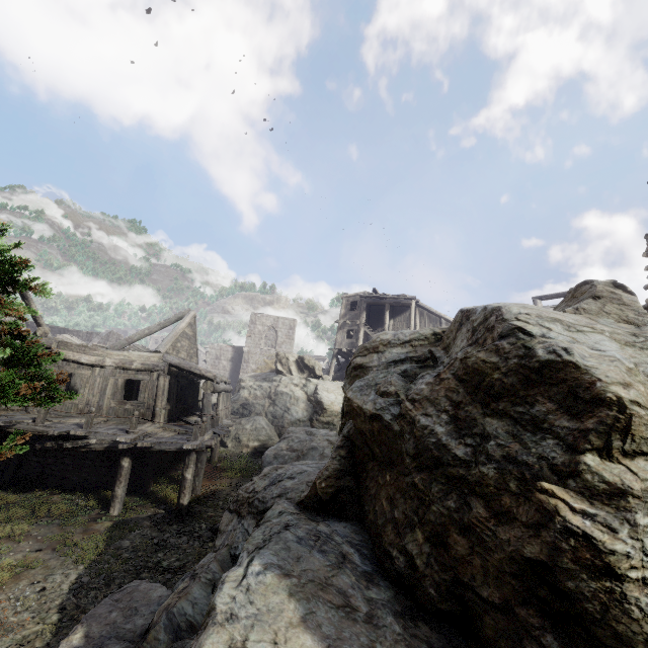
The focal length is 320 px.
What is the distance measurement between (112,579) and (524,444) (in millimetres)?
9902

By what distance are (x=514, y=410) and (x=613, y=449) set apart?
0.73 meters

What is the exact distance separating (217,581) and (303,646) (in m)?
3.83

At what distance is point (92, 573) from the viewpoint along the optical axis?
7.96m

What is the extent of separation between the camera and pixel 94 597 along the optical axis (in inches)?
282

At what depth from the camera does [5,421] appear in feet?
35.6

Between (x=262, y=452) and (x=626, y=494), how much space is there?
70.9 feet

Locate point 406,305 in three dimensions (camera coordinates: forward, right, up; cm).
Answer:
(2959, 754, 171)

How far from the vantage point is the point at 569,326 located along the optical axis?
3.36 meters

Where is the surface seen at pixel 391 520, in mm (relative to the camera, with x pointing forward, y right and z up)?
(3910, 813, -2377)

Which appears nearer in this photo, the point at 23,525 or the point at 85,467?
the point at 23,525

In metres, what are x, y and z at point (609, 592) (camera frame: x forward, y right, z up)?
(2.08, 1.83, -1.73)

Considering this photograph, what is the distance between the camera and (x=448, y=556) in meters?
3.12

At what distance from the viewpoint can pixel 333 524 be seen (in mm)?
4508

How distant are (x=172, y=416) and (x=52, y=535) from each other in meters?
7.25

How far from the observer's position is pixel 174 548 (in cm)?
944

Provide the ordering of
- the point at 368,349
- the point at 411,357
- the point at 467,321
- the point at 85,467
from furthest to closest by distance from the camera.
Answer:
1. the point at 85,467
2. the point at 368,349
3. the point at 411,357
4. the point at 467,321

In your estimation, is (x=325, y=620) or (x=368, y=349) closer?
(x=325, y=620)

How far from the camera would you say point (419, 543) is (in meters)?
3.40

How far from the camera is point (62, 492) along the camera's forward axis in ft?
40.6

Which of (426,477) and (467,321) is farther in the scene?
(467,321)

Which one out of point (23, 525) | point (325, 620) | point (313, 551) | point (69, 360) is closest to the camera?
point (325, 620)

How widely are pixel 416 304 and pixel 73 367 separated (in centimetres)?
2658
